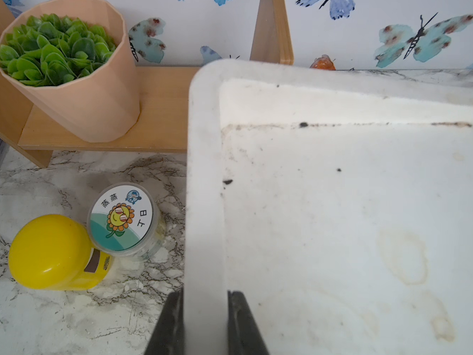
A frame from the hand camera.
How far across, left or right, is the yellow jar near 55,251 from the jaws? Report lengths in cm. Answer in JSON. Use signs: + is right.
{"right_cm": -15.0}
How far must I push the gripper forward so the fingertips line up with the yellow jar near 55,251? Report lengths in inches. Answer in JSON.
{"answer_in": 4.6}
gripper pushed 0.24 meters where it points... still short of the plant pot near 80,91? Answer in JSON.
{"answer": false}
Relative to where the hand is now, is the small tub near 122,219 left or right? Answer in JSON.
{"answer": "left"}
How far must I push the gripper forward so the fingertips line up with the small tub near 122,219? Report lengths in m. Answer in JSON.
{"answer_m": 0.162}
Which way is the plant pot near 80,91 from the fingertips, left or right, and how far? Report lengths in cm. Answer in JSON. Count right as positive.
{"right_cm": -11.8}
